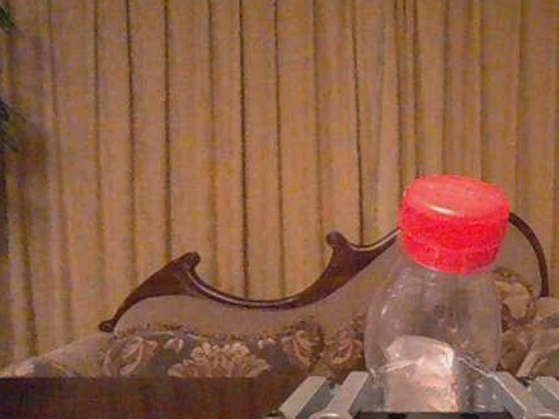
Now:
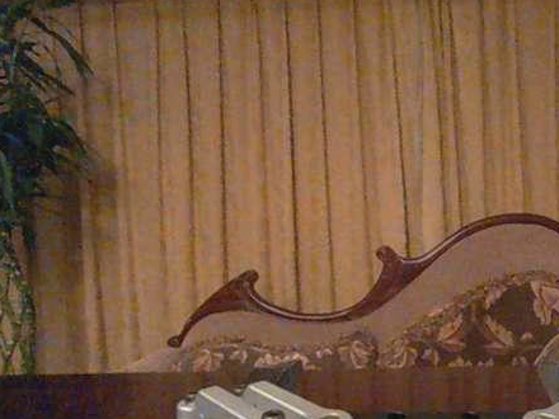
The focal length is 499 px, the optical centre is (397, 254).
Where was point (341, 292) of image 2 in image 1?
[289, 278]
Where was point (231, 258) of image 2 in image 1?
[174, 237]
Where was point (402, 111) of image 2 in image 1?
[360, 90]
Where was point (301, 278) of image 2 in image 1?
[249, 261]
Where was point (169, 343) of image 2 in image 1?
[101, 328]
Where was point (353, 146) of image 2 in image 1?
[308, 125]
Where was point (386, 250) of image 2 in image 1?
[337, 236]
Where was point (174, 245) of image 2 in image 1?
[112, 221]
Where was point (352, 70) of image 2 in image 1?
[309, 44]
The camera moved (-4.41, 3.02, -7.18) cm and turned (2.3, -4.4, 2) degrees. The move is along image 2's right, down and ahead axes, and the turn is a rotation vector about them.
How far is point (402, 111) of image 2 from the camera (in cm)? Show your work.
In image 1: (360, 90)
Lens distortion: small
With the camera's turn undone = (360, 90) rotated by (-2.3, 4.4, -2) degrees = (393, 113)
Shift in x = 393 - 402 = -9 px, too small to triangulate
Estimated depth: about 247.2 cm
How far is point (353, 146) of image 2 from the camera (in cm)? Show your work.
In image 1: (308, 125)
Lens distortion: small
With the camera's turn undone = (308, 125) rotated by (-2.3, 4.4, -2) degrees = (344, 150)
Shift in x = 344 - 353 = -9 px, too small to triangulate
Estimated depth: about 249.6 cm
